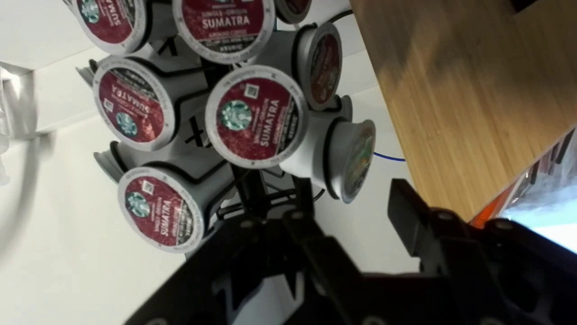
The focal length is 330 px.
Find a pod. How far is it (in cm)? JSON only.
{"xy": [257, 112], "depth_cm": 16.4}
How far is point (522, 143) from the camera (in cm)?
21.2
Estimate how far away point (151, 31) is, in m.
0.170
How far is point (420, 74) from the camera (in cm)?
27.9
